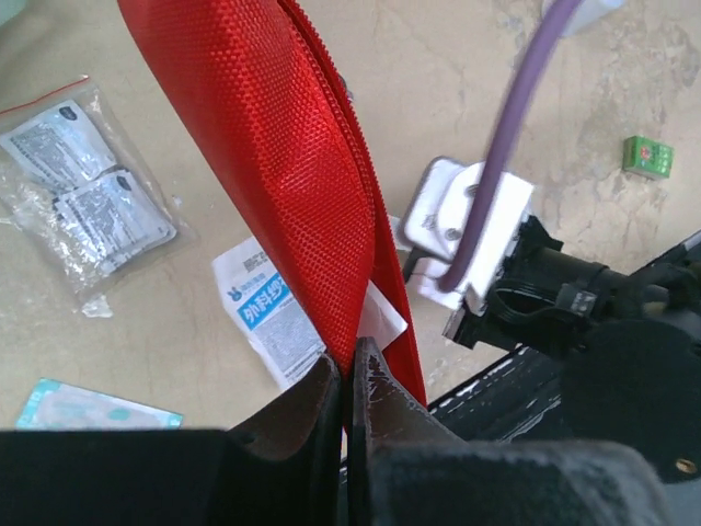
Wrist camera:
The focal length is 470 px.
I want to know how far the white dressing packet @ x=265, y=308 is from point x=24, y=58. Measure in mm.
214
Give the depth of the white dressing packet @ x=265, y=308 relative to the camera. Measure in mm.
329
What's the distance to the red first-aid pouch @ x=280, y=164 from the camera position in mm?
96
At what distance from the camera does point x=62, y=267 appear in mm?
304
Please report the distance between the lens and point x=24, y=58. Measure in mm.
302
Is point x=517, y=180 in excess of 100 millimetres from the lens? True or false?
True.
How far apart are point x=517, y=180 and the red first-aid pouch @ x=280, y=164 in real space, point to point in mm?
127
